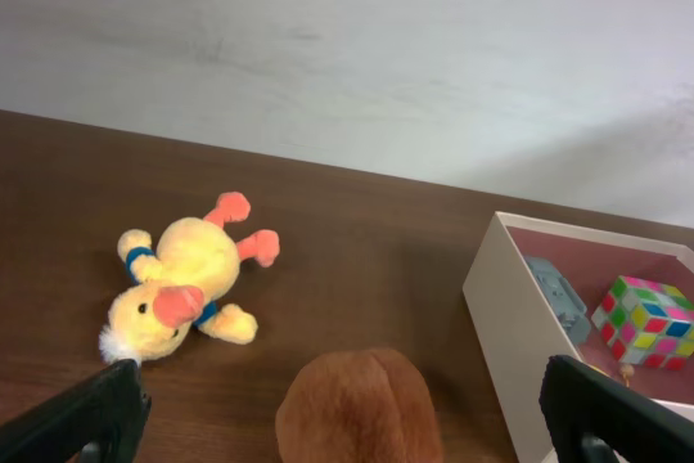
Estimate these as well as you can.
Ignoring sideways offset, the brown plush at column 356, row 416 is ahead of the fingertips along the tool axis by 0.06 m.
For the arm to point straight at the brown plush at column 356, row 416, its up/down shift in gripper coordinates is 0.08 m down.
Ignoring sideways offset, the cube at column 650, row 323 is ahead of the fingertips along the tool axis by 0.20 m.
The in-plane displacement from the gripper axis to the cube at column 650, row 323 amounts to 0.25 m to the right and 0.15 m down.
